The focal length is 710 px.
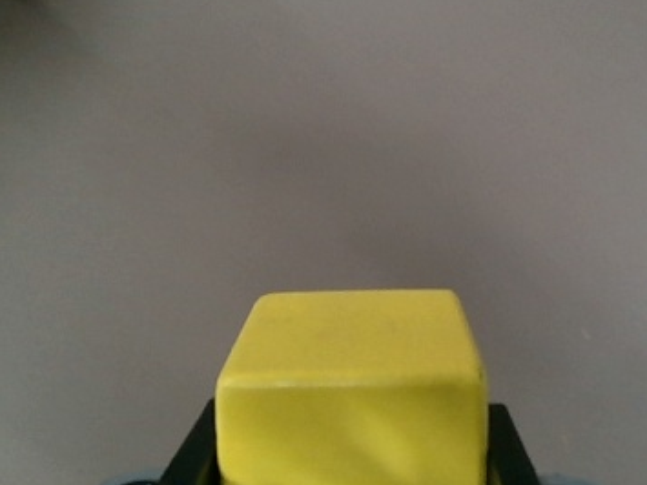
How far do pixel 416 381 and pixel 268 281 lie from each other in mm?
365

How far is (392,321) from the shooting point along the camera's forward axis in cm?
15.2

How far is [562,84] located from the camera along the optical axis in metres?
0.424

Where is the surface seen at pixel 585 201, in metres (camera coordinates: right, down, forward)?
(0.173, -0.027, 0.447)

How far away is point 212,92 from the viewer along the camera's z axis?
1.471ft

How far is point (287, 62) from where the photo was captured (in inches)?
17.22

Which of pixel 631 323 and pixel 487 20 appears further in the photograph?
pixel 631 323

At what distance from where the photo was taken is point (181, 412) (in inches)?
20.85

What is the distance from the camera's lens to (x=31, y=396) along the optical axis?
21.11 inches

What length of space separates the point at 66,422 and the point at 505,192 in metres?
0.352

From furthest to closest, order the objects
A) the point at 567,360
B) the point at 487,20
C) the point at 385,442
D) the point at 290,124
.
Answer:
the point at 567,360 > the point at 290,124 > the point at 487,20 > the point at 385,442

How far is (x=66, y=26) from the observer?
0.444 metres

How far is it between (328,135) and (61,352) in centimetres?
24.4

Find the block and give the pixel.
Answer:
(350,445)

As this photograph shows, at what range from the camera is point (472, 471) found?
0.129 m

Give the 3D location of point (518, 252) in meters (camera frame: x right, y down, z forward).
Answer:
(0.131, 0.007, 0.464)

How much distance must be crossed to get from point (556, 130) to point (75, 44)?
30.6 cm

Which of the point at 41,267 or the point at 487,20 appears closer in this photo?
the point at 487,20
